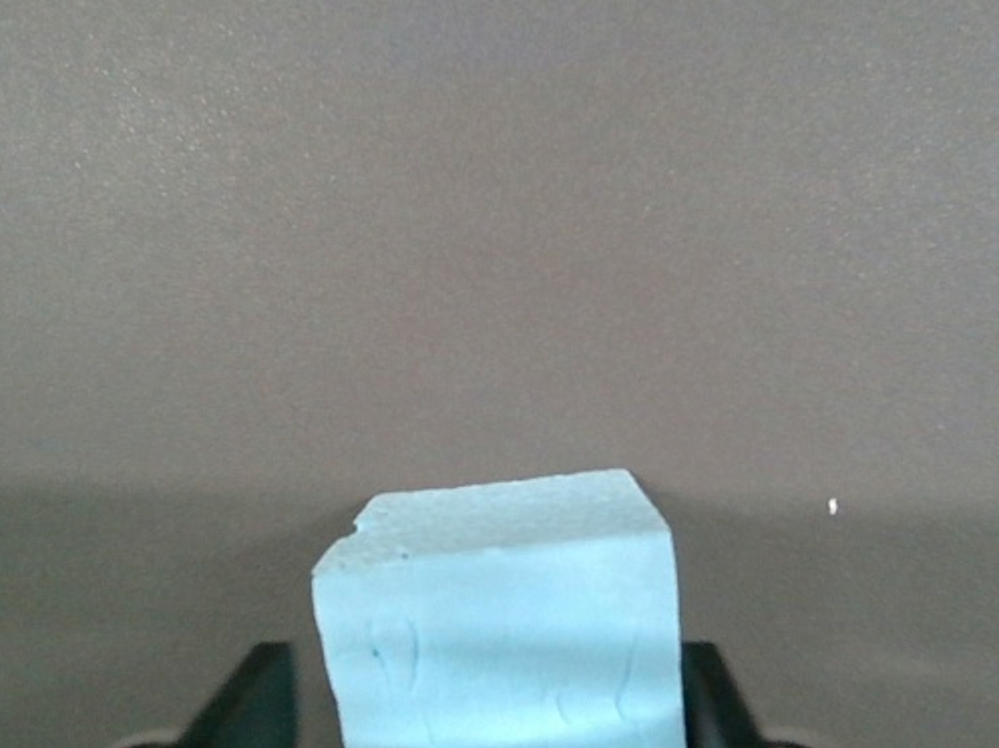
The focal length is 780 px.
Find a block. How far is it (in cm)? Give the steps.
Location: (501, 634)
Opposite edges: (339, 706), (679, 670)
Size in the image = sqrt((679 - 339)^2 + (706 - 670)^2) = 342 px
Real size: about 5.7 cm
Depth = focal length * real size / size in the image = 780 * 5.7 / 342 = 13.0 cm
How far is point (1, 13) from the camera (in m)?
0.166
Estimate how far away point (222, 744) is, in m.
0.121
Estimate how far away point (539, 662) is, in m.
0.130
